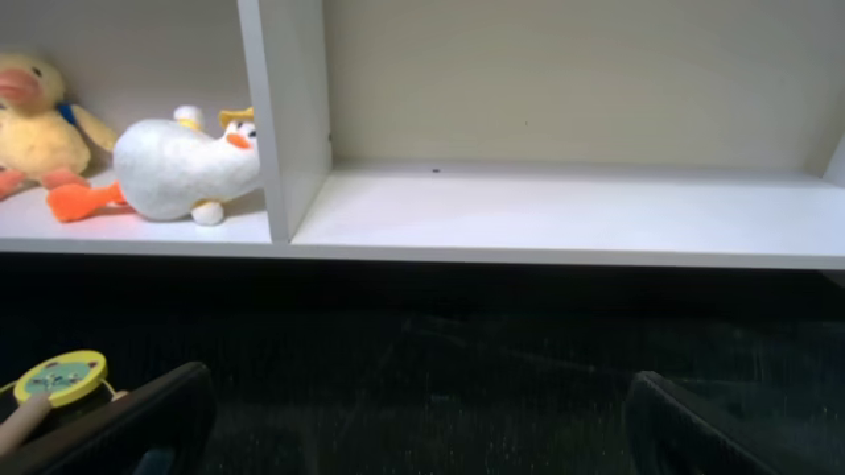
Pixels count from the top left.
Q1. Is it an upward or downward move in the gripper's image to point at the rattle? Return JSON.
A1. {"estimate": "down"}

